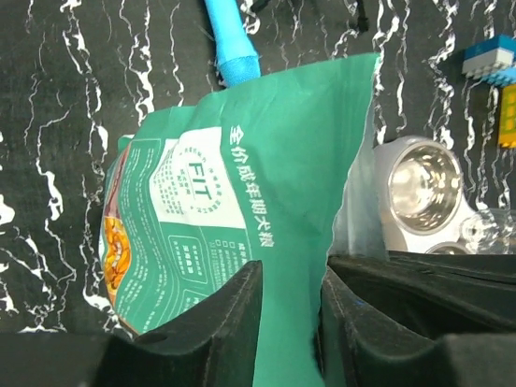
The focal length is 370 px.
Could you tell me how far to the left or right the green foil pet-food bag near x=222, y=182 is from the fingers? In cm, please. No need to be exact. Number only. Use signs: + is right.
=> -3
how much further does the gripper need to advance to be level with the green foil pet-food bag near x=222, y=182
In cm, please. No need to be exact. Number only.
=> 5
